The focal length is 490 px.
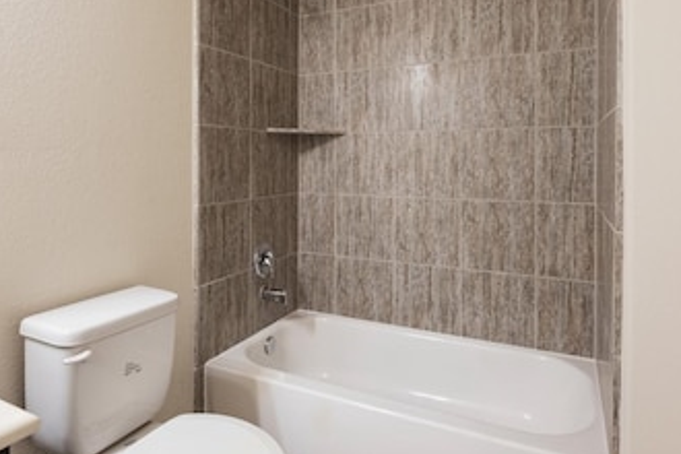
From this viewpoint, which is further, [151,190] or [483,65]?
[483,65]

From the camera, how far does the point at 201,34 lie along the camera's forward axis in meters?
1.87

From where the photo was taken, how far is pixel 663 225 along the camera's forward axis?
1200mm

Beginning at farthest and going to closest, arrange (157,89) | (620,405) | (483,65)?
(483,65) → (157,89) → (620,405)

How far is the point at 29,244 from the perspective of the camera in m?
1.40

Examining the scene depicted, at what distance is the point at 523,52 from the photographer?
6.90ft

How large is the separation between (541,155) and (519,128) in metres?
0.16

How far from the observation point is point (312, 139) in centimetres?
263

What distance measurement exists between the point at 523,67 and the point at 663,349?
1341 millimetres

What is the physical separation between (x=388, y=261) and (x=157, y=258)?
116 centimetres

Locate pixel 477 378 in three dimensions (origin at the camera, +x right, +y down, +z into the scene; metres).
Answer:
(0.63, 0.66, 2.33)

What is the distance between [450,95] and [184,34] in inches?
48.5

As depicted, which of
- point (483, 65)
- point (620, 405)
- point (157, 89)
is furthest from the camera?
point (483, 65)

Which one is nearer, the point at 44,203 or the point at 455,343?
the point at 44,203

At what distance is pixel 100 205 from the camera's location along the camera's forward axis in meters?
1.59

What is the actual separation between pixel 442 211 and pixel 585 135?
2.34ft

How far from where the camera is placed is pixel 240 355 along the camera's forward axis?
2172mm

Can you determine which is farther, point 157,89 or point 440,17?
point 440,17

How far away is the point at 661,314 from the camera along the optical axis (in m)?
1.23

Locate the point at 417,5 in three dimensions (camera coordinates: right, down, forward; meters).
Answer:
(0.38, -1.11, 2.28)

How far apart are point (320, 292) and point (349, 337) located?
30 cm

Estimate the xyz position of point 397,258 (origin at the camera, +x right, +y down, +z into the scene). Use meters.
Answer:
(0.29, 0.14, 2.52)

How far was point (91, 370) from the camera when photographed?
1.38 metres
